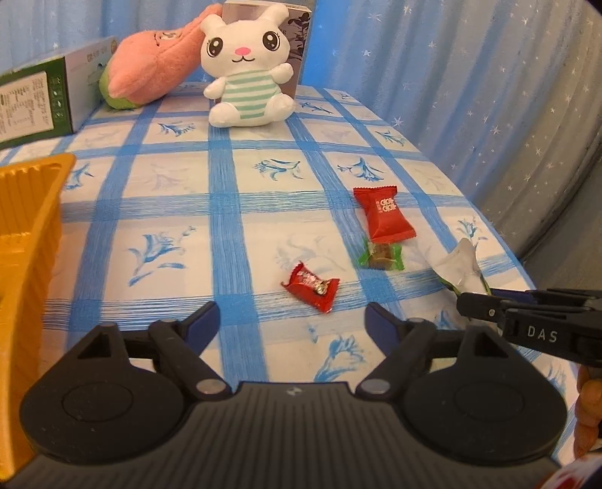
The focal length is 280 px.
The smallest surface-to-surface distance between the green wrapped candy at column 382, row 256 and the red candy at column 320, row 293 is 3.7 centimeters.
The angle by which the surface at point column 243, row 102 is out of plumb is 21 degrees.
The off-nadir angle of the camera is 43 degrees.
